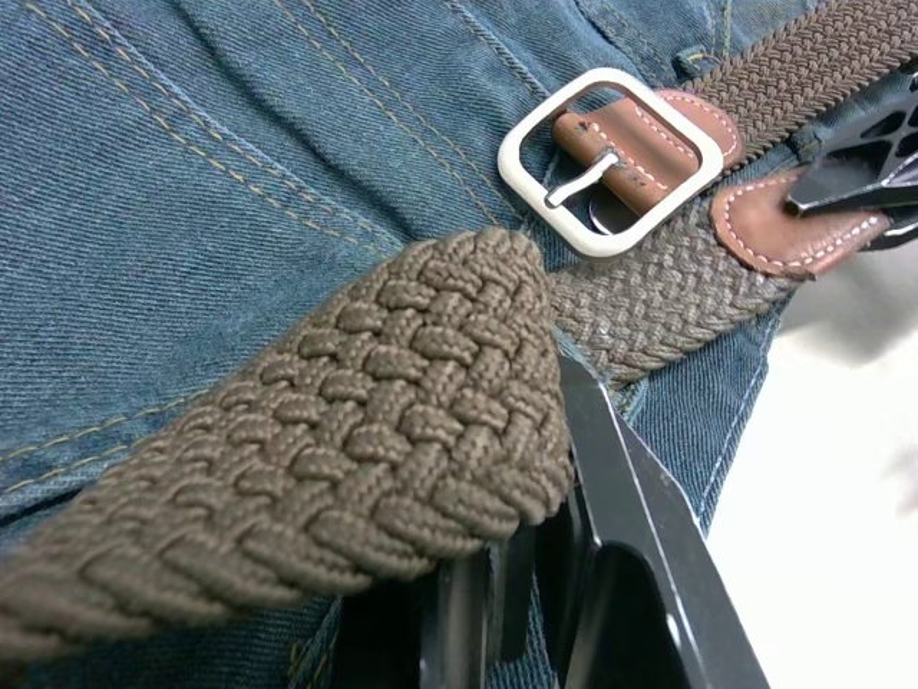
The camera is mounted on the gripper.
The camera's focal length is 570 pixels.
the silver buckle near column 591, row 244_width = 3.9cm.
distance from camera to the silver buckle near column 591, row 244 = 11.6cm.
